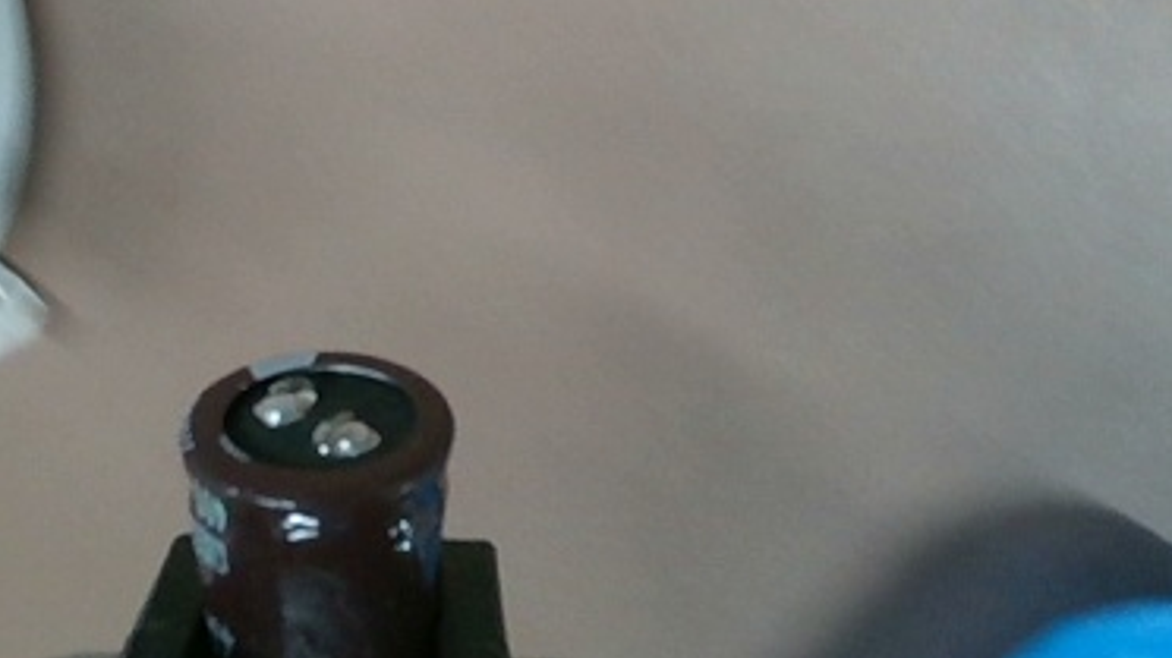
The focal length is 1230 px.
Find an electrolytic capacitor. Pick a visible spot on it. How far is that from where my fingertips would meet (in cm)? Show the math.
Where the fingertips would meet: at (330, 651), depth ≈ 16.4 cm
Electrolytic capacitor: at (313, 637), depth ≈ 13.1 cm
Forward = object depth − fingertip depth = 13.1 − 16.4 = -3.3 cm
Right of the fingertips ≈ 0.0 cm
Down from the fingertips ≈ -1.4 cm
Total distance = √(forward² + right² + down²) = √((-3.3)² + 0.0² + (-1.4)²) = 3.6 cm
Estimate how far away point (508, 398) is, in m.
0.270
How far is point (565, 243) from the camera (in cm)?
25.9
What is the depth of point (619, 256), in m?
0.259
